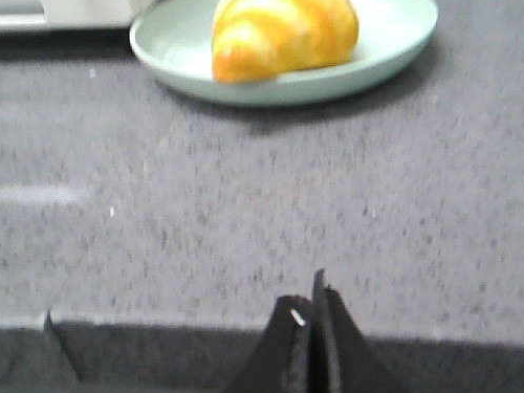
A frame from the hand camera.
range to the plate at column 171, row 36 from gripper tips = 299 millimeters.
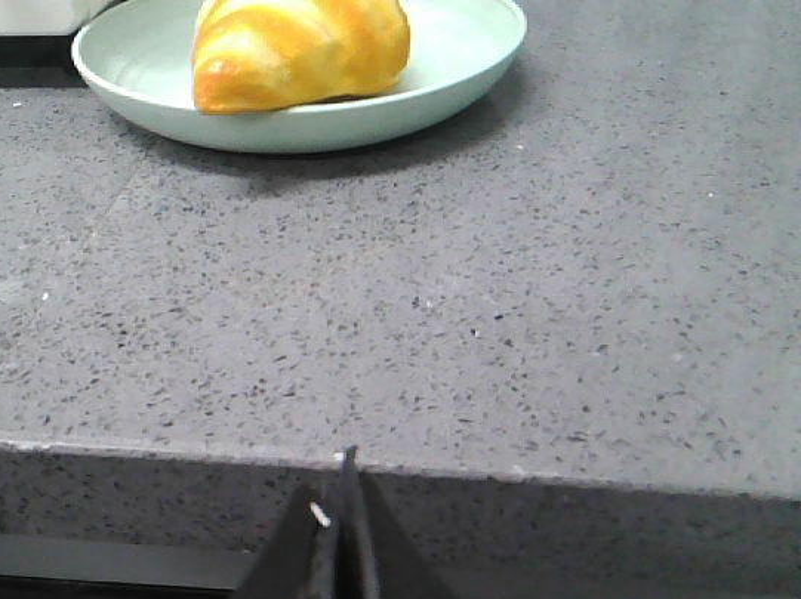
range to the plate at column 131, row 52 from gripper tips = 300 millimeters.
